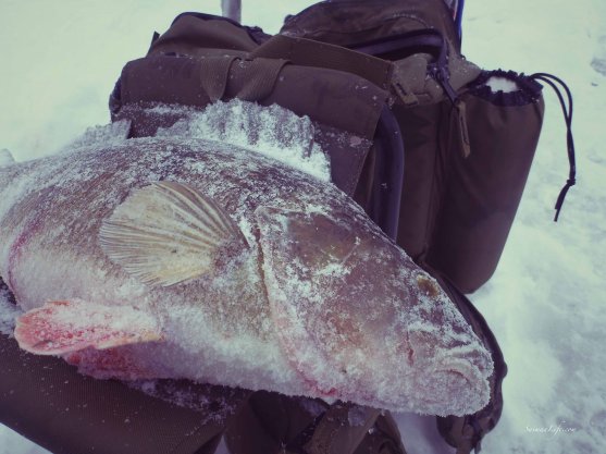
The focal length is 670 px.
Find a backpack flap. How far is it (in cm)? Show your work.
Position in the image: (260, 85)
Edge pixels: (127, 63), (382, 107)
Size in the image = sqrt((382 - 127)^2 + (107 - 63)^2) = 259 px
Physical size ≈ 28.0 cm
Depth = focal length * physical size / size in the image = 670 * 28.0 / 259 = 72.4 cm
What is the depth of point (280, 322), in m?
0.538
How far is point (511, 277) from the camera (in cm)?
102.0
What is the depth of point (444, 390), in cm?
55.3
